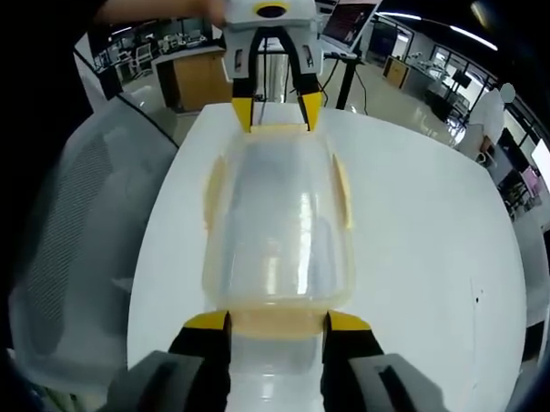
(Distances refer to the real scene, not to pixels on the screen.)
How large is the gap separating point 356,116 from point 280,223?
0.408 metres

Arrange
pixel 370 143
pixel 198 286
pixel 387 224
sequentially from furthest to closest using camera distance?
pixel 370 143
pixel 387 224
pixel 198 286

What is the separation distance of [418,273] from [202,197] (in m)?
0.341

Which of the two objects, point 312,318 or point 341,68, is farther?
point 341,68

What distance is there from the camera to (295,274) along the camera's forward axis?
17.8cm

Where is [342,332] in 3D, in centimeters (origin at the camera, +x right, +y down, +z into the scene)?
(3.5, 6.3, 7.7)

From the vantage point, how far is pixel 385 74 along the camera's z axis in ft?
10.810

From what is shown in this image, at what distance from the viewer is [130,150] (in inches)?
9.29

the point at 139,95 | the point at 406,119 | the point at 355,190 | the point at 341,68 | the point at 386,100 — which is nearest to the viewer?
the point at 355,190

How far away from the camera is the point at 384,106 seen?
2284mm

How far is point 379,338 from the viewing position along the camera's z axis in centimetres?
16.6

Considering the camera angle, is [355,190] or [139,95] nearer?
[355,190]

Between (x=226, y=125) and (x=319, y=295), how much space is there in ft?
1.166

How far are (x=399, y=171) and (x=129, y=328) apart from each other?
20.71 inches

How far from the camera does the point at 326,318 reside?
97mm

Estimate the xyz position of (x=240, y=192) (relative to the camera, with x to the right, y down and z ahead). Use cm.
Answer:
(-4.1, -1.7, 23.0)

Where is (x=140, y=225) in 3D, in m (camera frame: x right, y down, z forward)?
(-0.205, 0.025, 0.240)

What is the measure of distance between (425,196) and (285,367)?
385mm

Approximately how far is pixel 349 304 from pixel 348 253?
6.3 cm

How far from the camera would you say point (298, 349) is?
16.3 cm

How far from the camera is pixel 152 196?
27.2 centimetres

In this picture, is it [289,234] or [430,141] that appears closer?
[289,234]

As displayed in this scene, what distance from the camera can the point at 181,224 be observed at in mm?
239
